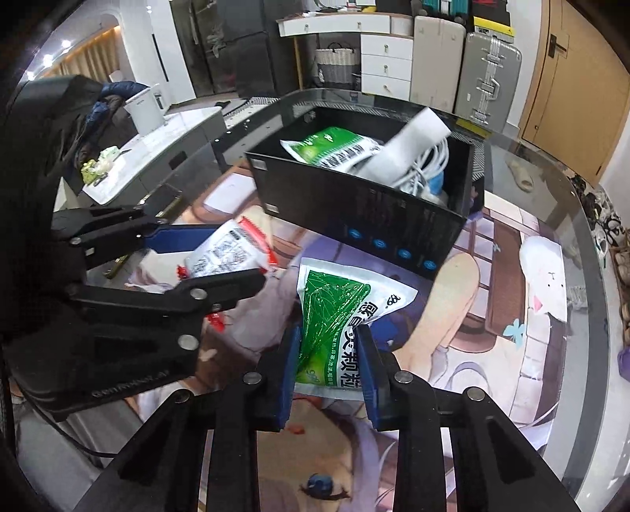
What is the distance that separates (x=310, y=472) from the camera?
11.8 centimetres

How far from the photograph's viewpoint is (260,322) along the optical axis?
177 millimetres

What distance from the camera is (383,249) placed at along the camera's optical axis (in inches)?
7.42

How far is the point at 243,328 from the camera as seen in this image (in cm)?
17.5

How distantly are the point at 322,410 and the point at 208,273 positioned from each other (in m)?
0.11

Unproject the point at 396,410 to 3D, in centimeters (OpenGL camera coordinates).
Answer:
(2.2, -4.3, -6.5)

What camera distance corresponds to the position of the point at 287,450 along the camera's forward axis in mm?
127

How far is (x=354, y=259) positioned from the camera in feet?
0.66

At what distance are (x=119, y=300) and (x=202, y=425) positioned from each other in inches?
2.24

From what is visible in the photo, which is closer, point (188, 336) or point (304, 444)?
point (188, 336)

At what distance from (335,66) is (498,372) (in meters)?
1.96

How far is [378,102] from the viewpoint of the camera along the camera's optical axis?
0.46 meters

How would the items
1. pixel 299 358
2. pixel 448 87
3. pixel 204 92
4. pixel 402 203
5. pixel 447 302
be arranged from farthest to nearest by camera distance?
pixel 204 92 > pixel 448 87 > pixel 447 302 > pixel 402 203 > pixel 299 358

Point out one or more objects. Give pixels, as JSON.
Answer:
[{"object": "white cable", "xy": [425, 165]}, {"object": "round glass table", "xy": [582, 220]}]

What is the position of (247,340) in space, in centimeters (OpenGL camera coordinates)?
(-5.9, -5.1, -17.0)

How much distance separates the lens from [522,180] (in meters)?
0.33

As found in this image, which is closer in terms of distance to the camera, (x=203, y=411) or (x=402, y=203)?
(x=203, y=411)

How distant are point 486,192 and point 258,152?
26.9 cm
